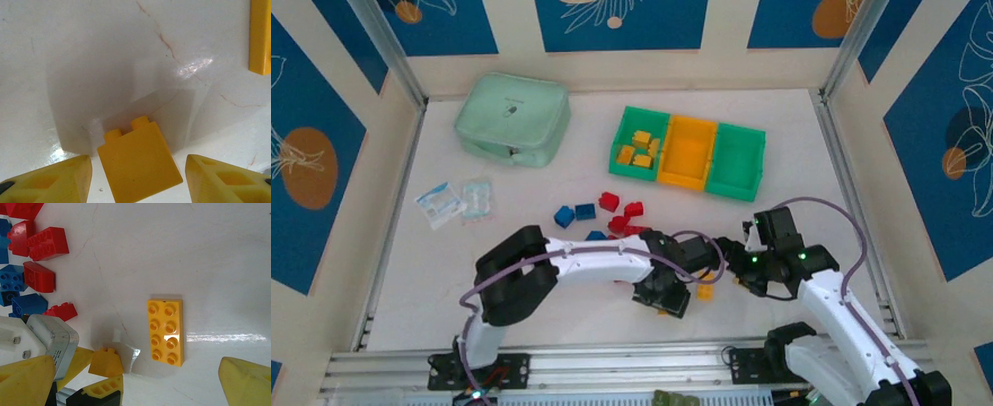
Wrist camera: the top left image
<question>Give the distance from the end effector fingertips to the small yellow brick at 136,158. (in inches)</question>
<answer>It's 0.8 in.</answer>
